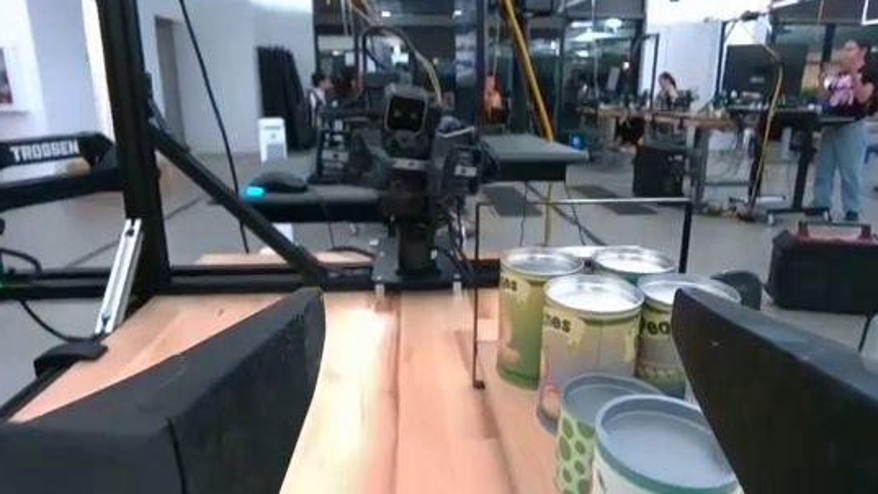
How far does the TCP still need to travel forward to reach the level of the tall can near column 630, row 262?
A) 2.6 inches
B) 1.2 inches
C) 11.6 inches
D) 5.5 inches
C

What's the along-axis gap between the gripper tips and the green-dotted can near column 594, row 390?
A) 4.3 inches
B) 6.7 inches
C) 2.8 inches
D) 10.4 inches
B

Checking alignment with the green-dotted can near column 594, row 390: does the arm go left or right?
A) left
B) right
B

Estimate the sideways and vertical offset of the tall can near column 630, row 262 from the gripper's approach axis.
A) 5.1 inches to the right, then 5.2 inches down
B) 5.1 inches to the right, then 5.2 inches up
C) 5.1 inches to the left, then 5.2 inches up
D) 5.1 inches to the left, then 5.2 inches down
A

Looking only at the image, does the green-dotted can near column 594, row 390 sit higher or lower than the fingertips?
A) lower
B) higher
A

